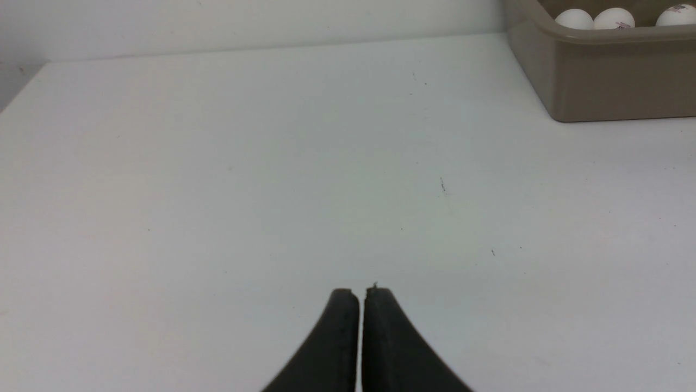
Which is farther out, the bin at [609, 82] or the spot at [395, 78]? Answer in JSON. -> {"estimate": "spot at [395, 78]"}
Say whether the spot at [606, 347] sits closer to the lens than the spot at [285, 134] does. Answer in JSON. -> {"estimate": true}
What depth would a depth sensor at the camera report for the spot at [543, 28]? Measure in inches. Answer in JSON. -> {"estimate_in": 14.5}
The spot at [130, 173] further away than the spot at [509, 317]? Answer in JSON. -> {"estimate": true}
